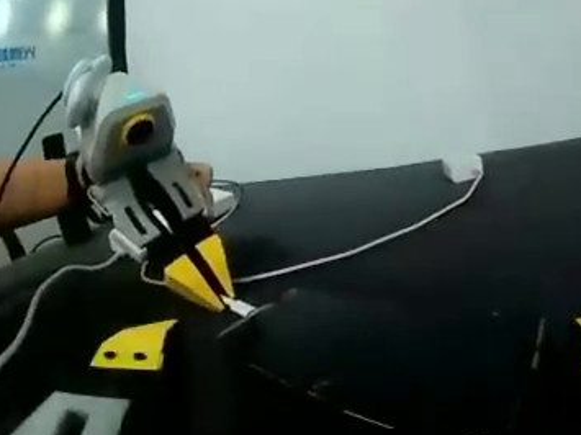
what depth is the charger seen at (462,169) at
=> Close to 39.3 centimeters.
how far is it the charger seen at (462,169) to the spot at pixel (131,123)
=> Around 37.3 centimeters.
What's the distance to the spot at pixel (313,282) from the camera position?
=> The spot at pixel (313,282) sits about 25.0 centimeters away.
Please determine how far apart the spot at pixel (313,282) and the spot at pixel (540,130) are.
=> It comes to 47.9 centimeters.
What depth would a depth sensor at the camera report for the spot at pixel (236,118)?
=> It's about 80.5 centimeters away.
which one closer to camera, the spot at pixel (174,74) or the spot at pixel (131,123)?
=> Going with the spot at pixel (131,123).
